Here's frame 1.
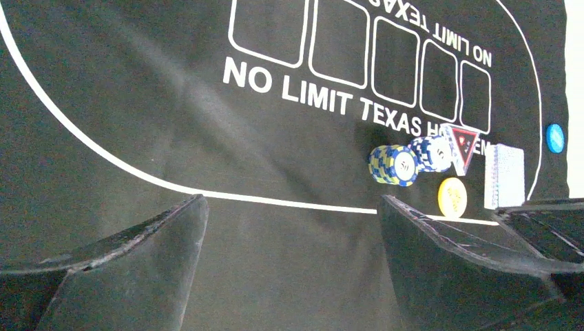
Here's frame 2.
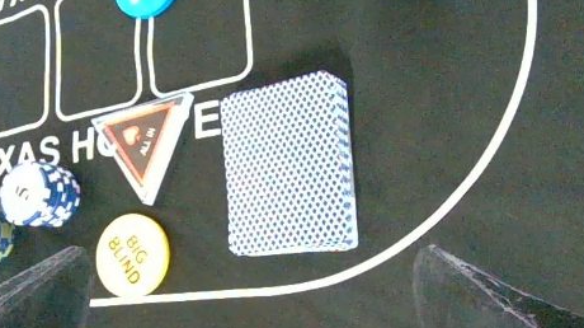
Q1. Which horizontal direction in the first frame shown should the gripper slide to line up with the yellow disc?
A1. right

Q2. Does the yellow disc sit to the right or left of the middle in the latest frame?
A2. left

